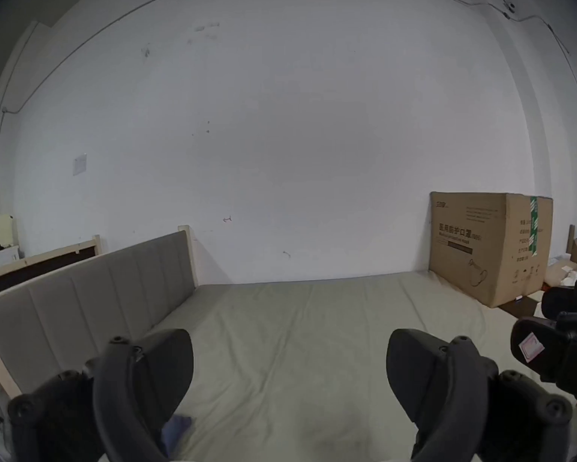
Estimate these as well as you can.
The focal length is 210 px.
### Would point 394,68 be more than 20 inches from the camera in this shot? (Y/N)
Y

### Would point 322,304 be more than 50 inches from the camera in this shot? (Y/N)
N

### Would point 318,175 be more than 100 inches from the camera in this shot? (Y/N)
N

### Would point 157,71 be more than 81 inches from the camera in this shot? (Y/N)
N

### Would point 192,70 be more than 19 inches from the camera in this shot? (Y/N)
Y

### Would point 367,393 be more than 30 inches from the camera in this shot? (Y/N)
N

